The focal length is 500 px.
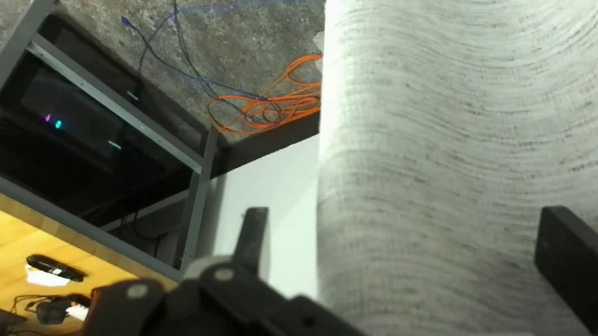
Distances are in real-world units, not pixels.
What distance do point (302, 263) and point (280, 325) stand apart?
62.50 inches

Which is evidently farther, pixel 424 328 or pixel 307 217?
pixel 307 217

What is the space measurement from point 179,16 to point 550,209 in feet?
5.719

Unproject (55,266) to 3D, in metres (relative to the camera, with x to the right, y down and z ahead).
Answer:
(-0.783, 0.317, 1.616)

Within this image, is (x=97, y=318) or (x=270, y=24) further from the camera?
(x=270, y=24)

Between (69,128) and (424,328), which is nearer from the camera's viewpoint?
(424,328)

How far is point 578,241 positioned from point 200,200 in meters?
2.001

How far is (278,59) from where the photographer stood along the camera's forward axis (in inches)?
72.49

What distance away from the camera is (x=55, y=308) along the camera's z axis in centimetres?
172.0

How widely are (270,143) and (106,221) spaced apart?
36.60 inches

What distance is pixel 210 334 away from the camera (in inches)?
4.57

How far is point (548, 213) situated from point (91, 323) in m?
0.129

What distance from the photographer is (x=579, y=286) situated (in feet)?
0.443

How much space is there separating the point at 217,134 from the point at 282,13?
69.6cm

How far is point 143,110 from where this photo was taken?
196.2cm

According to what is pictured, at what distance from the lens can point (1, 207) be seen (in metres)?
1.414

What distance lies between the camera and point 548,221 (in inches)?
5.93

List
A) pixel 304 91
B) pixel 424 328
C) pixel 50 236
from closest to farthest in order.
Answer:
pixel 424 328, pixel 50 236, pixel 304 91

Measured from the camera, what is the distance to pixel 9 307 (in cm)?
186.3

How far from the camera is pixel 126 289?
0.353 feet

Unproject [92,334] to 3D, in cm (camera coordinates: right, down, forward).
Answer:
(-3.9, 3.2, 9.6)

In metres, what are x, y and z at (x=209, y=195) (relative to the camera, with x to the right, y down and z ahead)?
(-0.386, 0.118, 2.156)

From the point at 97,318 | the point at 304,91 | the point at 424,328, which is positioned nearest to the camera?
the point at 97,318
